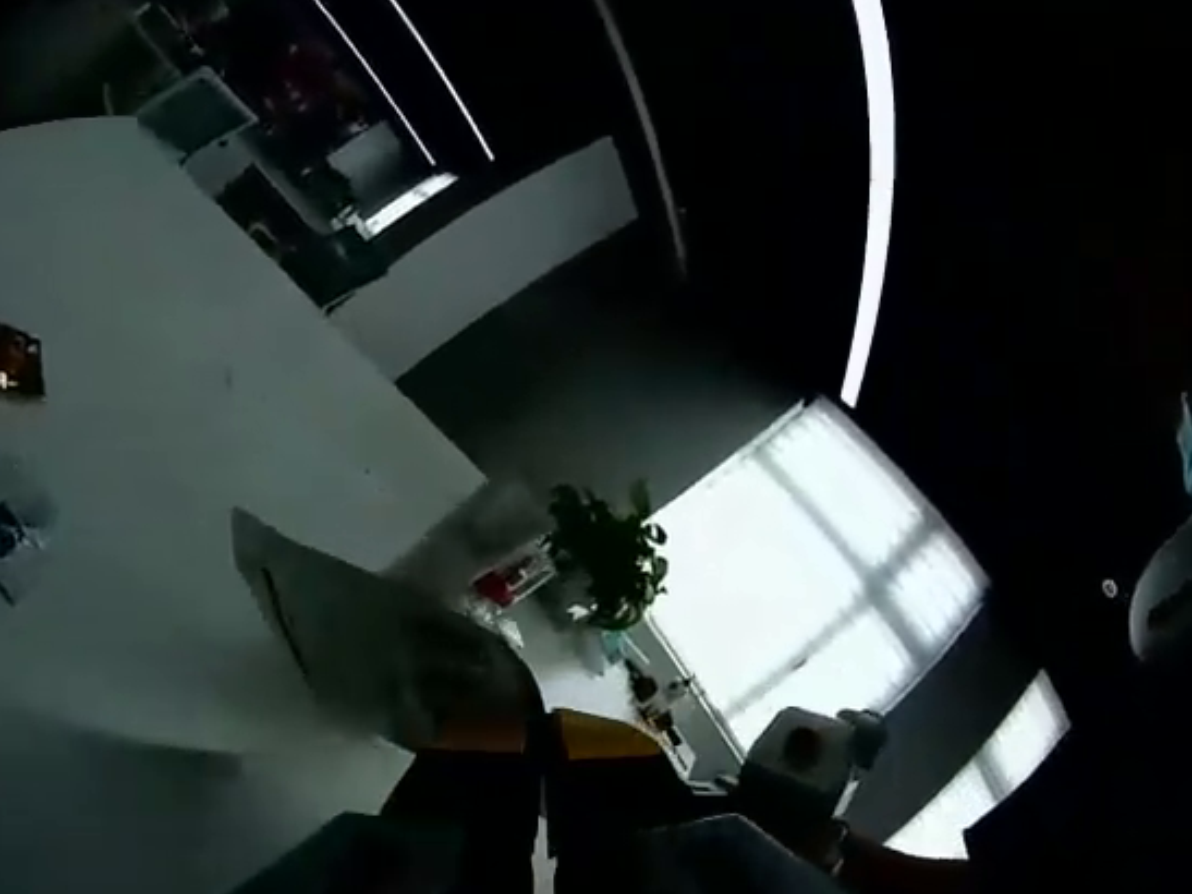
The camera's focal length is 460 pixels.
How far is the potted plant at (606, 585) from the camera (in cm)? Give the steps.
True span ≈ 31.3 cm
Opposite edges: (604, 503), (608, 630)
Span in pixels = √((608 − 604)² + (630 − 503)²) = 127 px
Distance = focal length × true span ÷ span in pixels = 460 × 31.3 ÷ 127 = 113.4 cm
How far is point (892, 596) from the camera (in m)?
1.887
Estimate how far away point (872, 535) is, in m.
2.072
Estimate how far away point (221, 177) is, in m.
1.327
